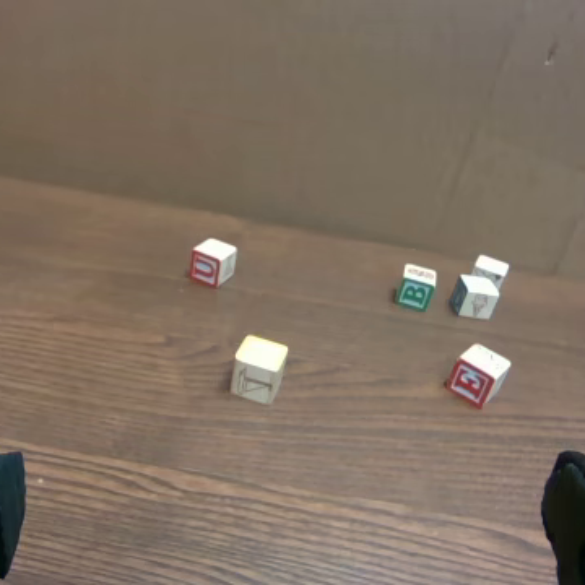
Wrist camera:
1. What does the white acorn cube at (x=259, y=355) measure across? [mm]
Around 31 mm across.
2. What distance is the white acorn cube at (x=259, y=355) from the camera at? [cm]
The camera is 35 cm from the white acorn cube at (x=259, y=355).
